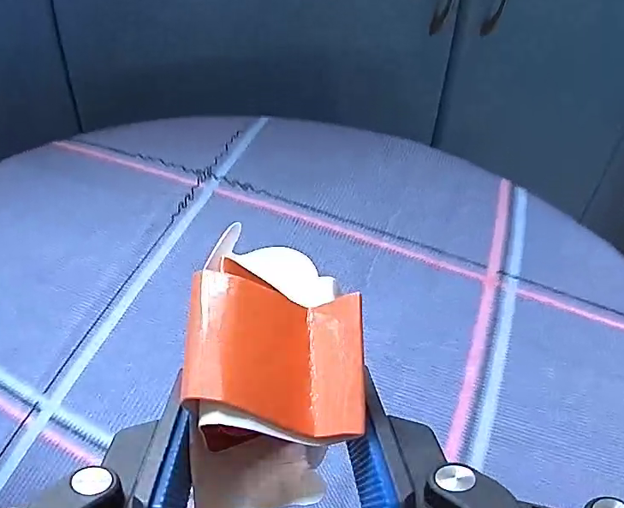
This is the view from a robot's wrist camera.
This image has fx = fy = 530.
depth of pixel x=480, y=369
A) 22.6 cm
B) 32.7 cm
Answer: A)
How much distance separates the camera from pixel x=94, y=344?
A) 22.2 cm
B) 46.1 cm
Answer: A)
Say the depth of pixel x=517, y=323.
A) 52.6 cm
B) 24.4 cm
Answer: B)
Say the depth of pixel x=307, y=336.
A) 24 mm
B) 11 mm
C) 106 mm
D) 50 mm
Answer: C)
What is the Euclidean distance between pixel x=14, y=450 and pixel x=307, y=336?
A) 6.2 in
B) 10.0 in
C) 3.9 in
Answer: A)
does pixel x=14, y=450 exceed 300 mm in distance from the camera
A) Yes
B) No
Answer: B)
